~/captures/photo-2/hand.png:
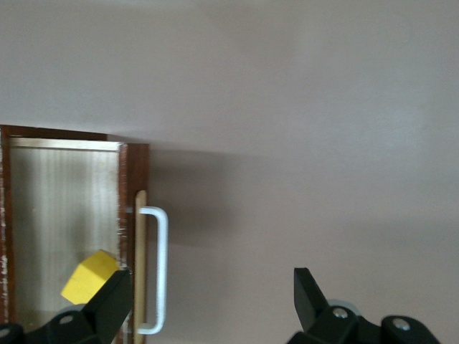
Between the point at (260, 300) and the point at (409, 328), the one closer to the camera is the point at (409, 328).
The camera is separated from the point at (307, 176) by 0.463 m.
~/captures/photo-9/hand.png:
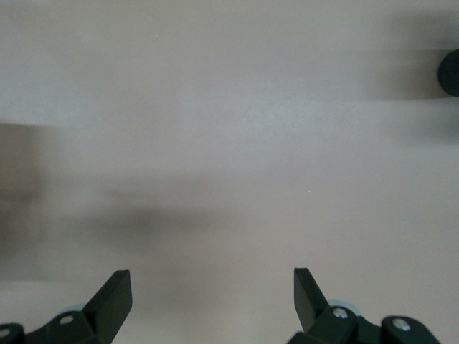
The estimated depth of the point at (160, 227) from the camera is 0.613 m.
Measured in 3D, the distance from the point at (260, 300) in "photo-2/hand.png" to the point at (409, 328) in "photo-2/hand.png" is 0.437 m.
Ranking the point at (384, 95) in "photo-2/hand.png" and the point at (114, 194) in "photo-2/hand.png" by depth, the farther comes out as the point at (384, 95) in "photo-2/hand.png".
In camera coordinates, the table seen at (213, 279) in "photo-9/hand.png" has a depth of 0.627 m.
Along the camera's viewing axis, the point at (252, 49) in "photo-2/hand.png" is 0.452 m out.
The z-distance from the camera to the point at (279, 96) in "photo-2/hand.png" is 0.455 m.
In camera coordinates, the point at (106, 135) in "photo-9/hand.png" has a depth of 0.590 m.
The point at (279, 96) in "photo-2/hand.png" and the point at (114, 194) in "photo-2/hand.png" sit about 0.295 m from each other.
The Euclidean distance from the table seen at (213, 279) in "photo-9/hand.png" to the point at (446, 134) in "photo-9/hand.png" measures 0.596 m.
